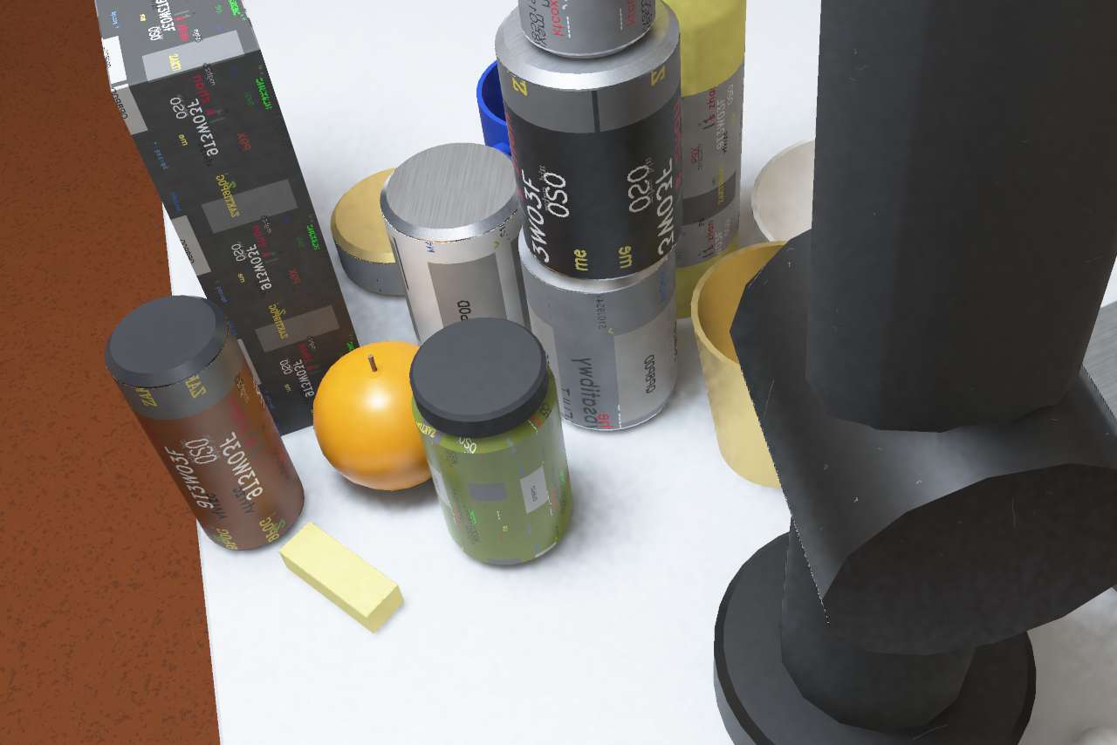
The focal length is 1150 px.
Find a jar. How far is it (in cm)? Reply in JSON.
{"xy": [493, 439], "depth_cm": 47.9}
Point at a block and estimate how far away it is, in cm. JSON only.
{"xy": [342, 577], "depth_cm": 53.8}
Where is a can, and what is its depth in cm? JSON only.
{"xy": [206, 419], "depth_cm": 49.4}
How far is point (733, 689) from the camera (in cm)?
46.4
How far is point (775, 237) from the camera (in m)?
0.656
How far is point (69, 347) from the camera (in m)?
1.696
